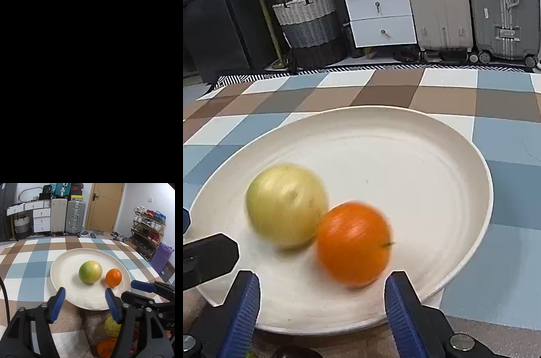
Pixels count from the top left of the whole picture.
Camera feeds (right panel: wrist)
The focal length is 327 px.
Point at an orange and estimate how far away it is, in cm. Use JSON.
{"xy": [353, 243], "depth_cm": 15.1}
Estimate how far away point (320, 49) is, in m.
1.807
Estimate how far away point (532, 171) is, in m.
0.196
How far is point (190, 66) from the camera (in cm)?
230.8
